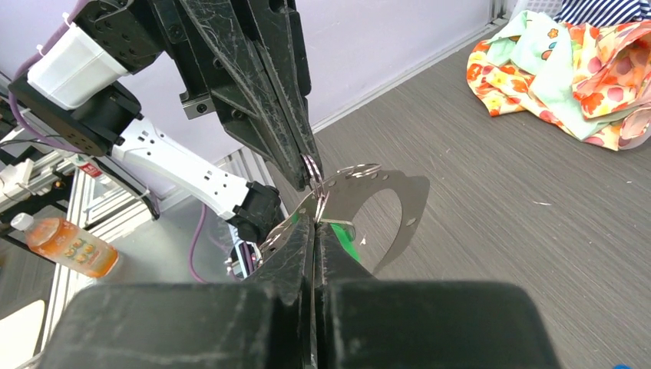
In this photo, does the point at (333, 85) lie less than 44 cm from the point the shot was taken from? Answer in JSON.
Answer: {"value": false}
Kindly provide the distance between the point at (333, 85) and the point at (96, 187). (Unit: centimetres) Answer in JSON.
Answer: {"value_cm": 76.3}
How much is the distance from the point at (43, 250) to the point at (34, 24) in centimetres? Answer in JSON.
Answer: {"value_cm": 41.0}
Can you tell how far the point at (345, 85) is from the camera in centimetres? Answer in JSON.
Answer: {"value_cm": 85.4}
